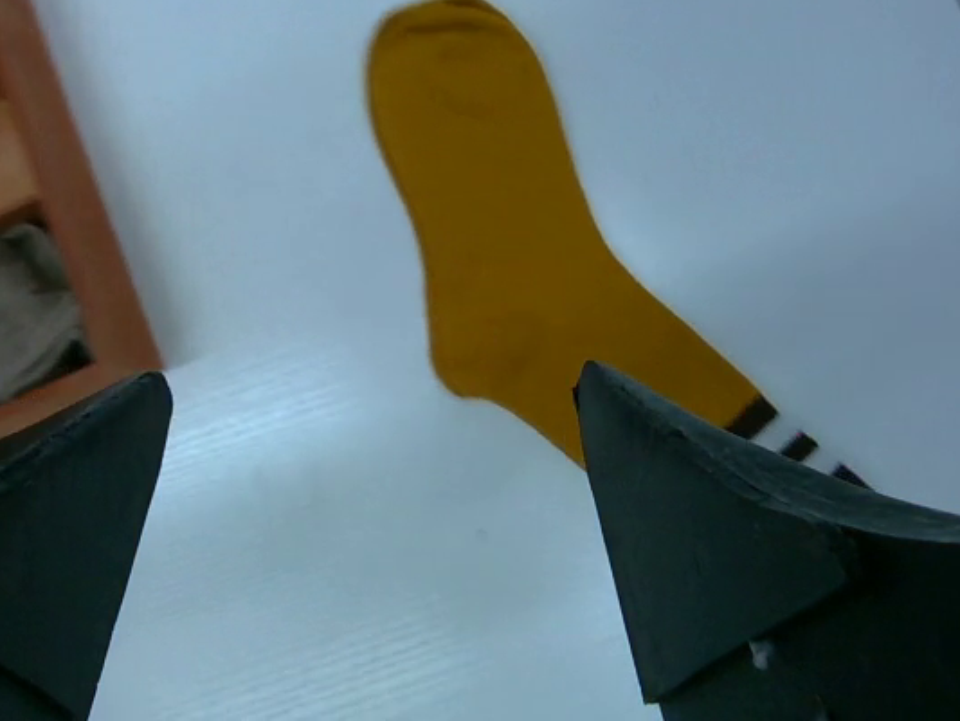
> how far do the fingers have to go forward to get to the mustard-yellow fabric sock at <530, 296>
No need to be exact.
About 5 in
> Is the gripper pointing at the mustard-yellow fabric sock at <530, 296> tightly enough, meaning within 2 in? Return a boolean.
False
